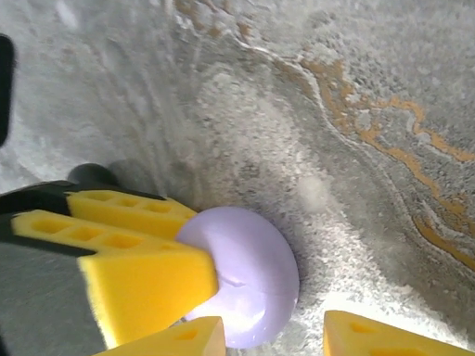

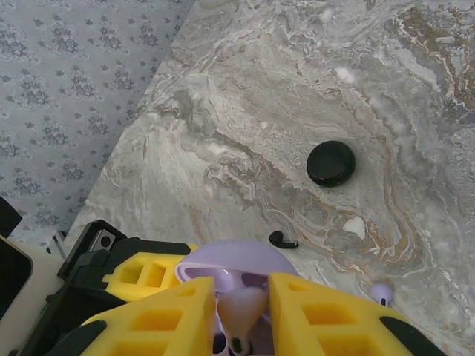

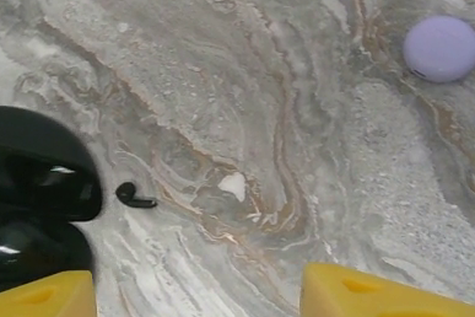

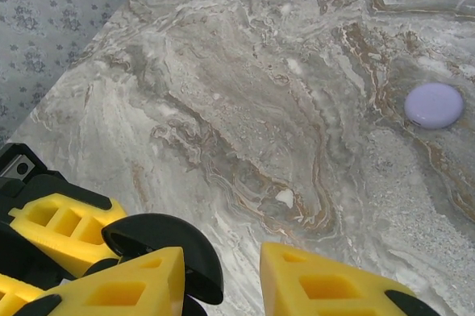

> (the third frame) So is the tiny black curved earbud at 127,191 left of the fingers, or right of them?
left
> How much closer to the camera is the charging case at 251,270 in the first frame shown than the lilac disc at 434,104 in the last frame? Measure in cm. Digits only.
19.5
